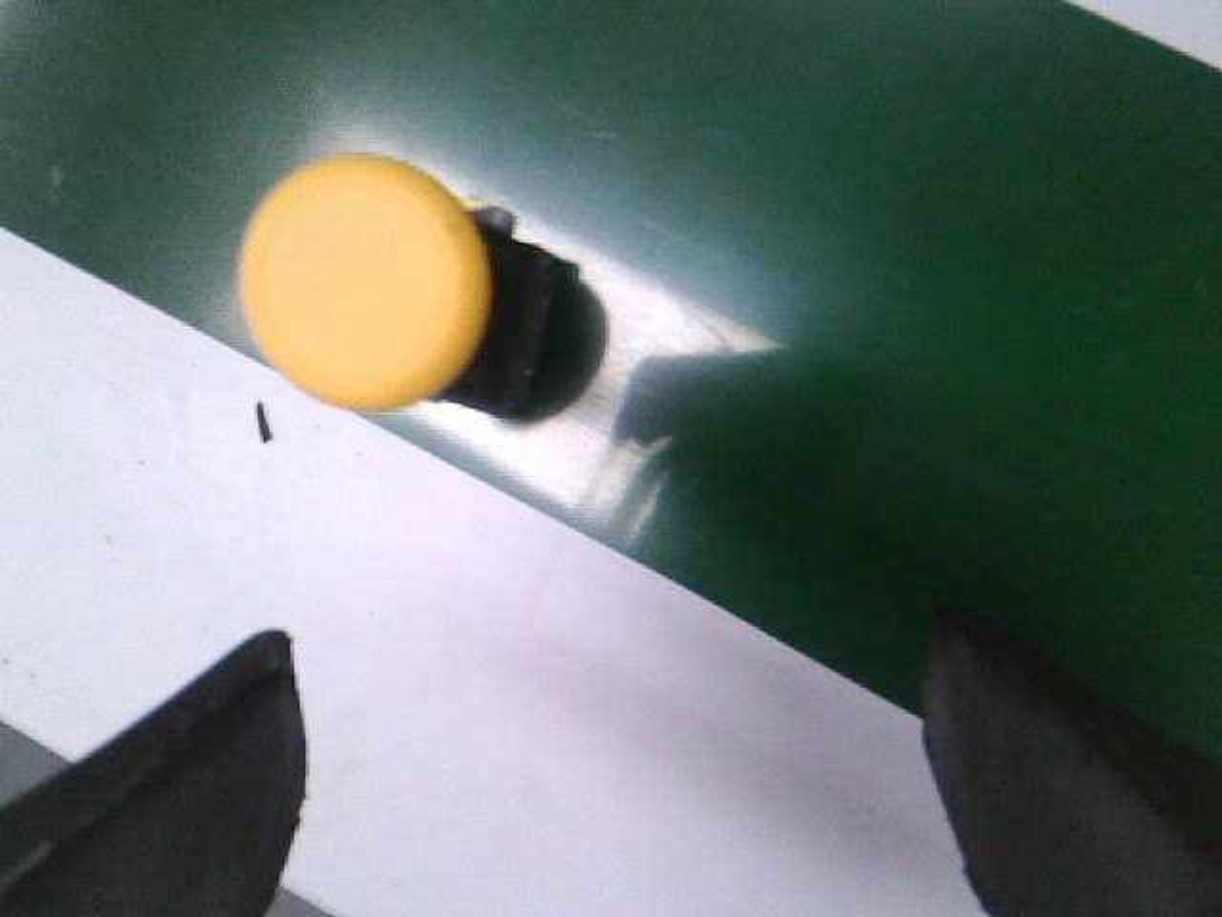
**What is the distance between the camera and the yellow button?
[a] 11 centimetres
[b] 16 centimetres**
[a] 11 centimetres

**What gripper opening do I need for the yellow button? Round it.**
3 centimetres

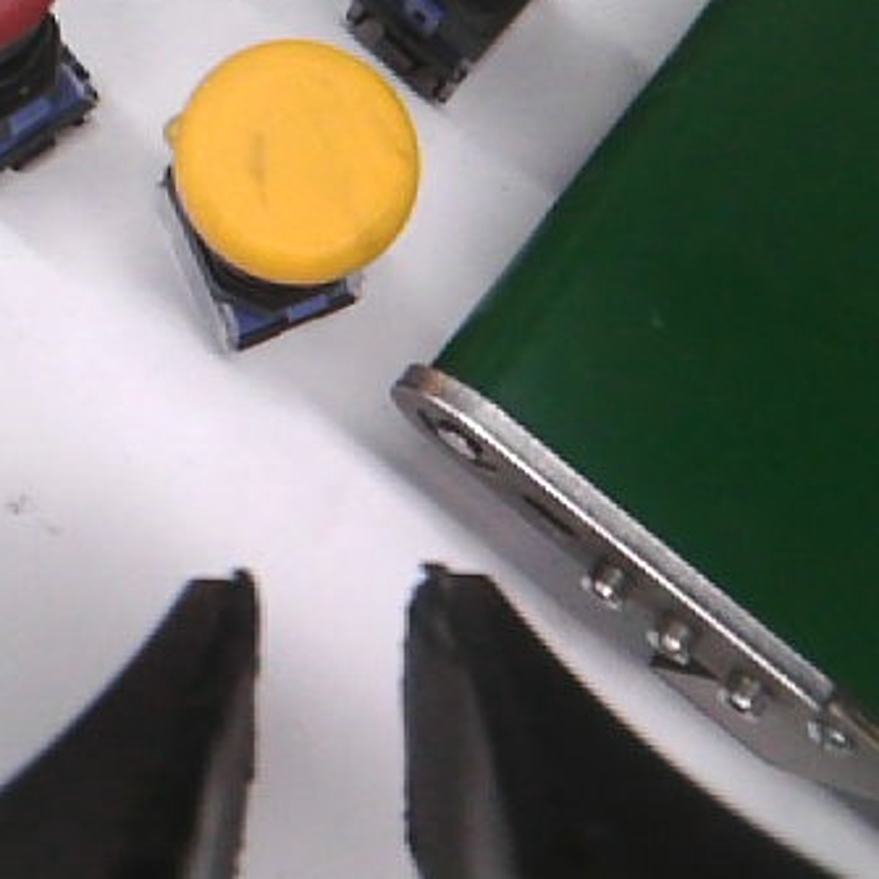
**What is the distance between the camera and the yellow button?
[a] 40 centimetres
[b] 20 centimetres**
[b] 20 centimetres

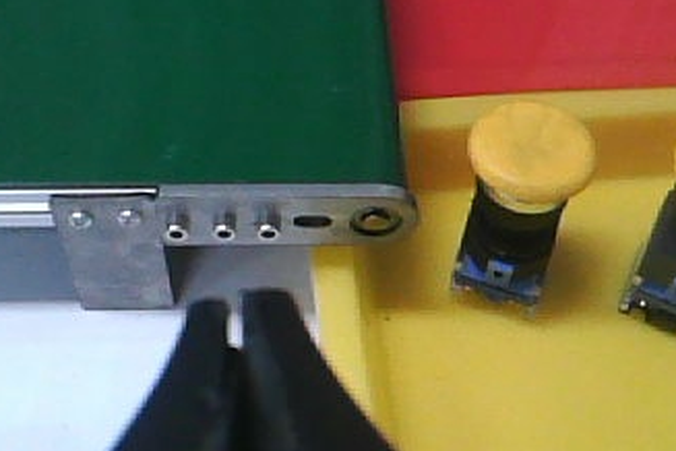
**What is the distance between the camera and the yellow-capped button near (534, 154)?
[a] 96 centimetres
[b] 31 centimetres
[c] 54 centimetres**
[b] 31 centimetres

